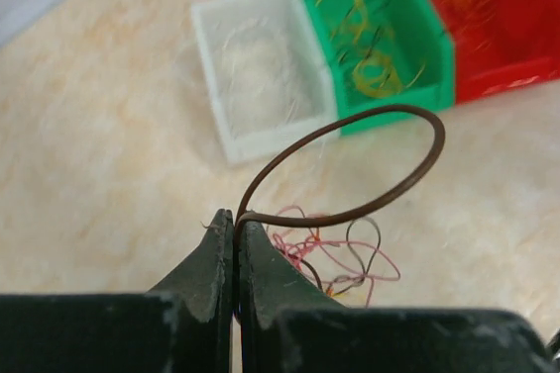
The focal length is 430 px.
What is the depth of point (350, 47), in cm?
48.9
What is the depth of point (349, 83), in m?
0.47
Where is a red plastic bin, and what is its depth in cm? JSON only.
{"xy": [506, 15], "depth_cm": 47.4}
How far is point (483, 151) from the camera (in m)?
0.45
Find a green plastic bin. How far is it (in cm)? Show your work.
Pixel: (418, 45)
Edge pixels: (324, 56), (440, 19)
Size in the image = sqrt((440 - 324)^2 + (56 - 19)^2) = 122 px
Actual size ≈ 12.1 cm
Depth = focal length * actual size / size in the image = 430 * 12.1 / 122 = 42.6 cm
